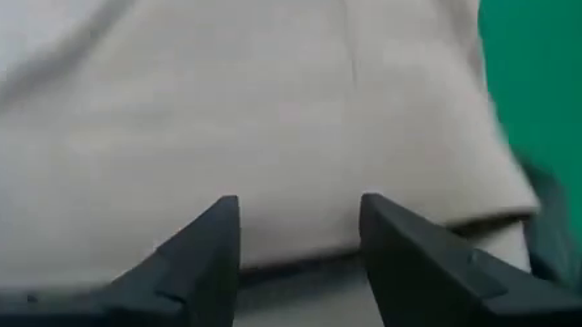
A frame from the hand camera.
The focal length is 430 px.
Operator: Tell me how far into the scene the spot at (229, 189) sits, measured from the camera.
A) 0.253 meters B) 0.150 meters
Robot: B
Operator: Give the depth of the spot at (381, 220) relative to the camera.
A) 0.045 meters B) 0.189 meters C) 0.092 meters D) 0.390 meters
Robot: C
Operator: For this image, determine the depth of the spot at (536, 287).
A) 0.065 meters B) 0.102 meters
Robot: A
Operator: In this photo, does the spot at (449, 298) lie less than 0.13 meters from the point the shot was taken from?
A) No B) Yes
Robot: B
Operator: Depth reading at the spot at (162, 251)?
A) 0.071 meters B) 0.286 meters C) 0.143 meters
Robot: A
